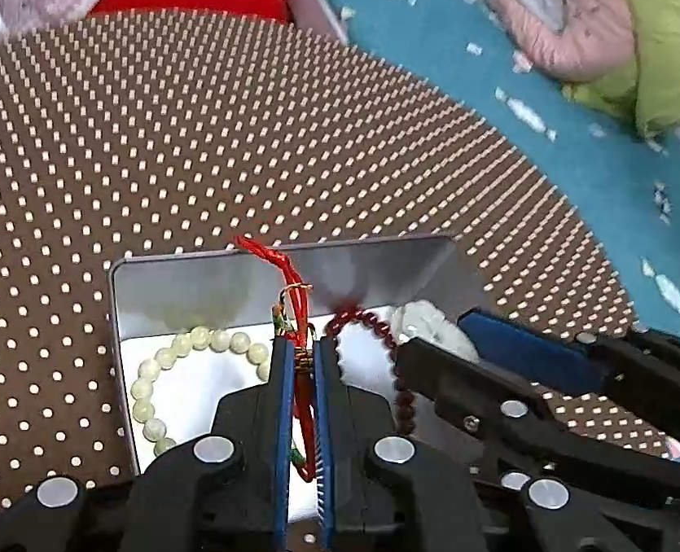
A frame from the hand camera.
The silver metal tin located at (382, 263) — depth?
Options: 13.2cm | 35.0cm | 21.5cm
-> 21.5cm
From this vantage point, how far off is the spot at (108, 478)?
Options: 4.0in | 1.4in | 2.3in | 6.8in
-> 6.8in
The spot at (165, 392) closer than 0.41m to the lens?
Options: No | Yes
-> Yes
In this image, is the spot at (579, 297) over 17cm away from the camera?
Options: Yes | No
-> Yes
